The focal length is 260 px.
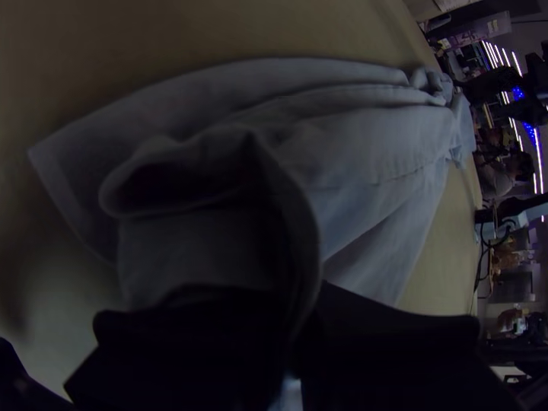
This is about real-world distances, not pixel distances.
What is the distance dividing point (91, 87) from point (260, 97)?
0.262 ft

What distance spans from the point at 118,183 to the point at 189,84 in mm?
53

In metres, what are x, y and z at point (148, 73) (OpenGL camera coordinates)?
(-0.053, 0.055, -0.091)

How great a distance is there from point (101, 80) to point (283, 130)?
87 millimetres

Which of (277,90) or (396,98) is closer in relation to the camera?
(277,90)

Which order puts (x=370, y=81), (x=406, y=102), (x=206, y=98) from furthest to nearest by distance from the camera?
(x=406, y=102) > (x=370, y=81) > (x=206, y=98)

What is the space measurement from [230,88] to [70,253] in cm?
9.6

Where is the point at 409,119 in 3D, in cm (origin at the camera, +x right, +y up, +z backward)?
(11.6, 7.6, -19.9)

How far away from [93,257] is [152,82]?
0.235 feet

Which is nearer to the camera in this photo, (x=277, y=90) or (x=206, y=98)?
(x=206, y=98)

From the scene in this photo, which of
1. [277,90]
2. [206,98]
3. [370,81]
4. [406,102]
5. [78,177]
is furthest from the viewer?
[406,102]

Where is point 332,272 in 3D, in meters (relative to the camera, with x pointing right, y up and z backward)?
(0.033, -0.037, -0.141)

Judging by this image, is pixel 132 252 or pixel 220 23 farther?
pixel 220 23

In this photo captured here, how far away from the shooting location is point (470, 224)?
0.491 m

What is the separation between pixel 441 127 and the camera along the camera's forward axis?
24.9cm

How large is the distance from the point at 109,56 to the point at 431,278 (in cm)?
34.3

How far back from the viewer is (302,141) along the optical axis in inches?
4.96

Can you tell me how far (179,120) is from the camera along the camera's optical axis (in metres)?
0.096

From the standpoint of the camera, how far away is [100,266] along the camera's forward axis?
73mm

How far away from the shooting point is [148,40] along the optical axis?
91 millimetres

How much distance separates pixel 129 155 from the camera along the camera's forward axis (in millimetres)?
83

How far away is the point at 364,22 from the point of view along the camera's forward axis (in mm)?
246

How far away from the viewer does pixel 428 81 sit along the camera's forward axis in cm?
29.7
